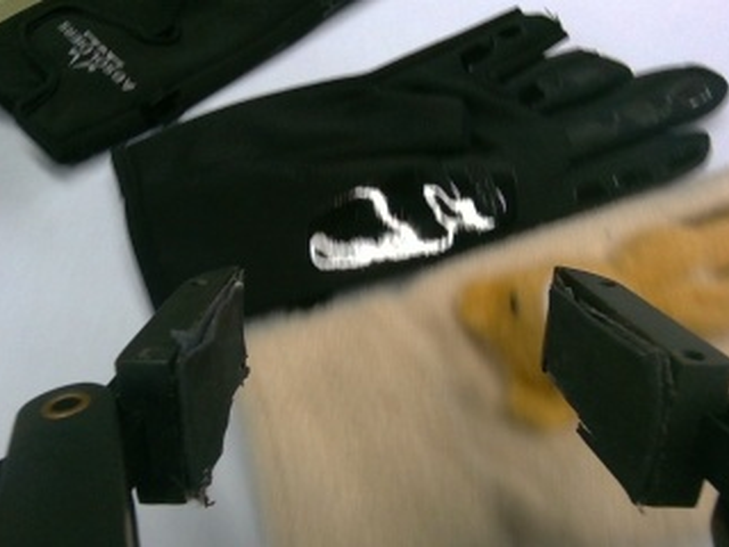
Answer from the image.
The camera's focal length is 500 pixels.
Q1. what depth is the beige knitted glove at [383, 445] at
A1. About 11.6 cm

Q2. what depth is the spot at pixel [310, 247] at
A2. About 16.2 cm

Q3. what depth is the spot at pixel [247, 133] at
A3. About 18.7 cm

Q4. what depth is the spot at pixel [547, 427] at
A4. About 11.0 cm

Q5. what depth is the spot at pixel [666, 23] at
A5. About 23.0 cm

